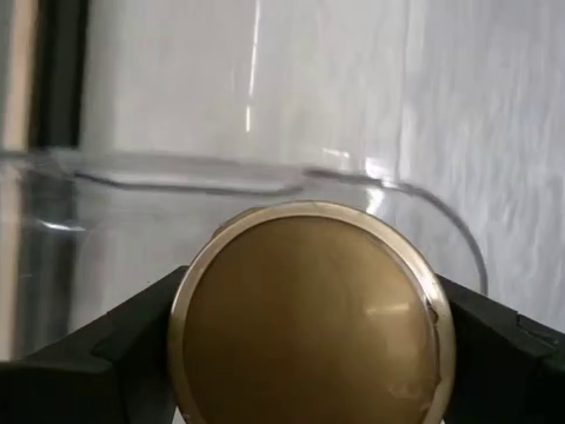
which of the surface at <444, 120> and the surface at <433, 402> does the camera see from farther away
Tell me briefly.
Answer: Looks like the surface at <444, 120>.
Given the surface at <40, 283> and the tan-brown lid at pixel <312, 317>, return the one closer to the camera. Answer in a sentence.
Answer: Pretty sure it's the tan-brown lid at pixel <312, 317>.
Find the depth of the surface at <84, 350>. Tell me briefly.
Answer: About 5.9 cm.
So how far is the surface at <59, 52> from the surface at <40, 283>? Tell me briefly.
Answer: 12.1 cm
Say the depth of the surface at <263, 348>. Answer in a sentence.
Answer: The depth is 7.6 cm.
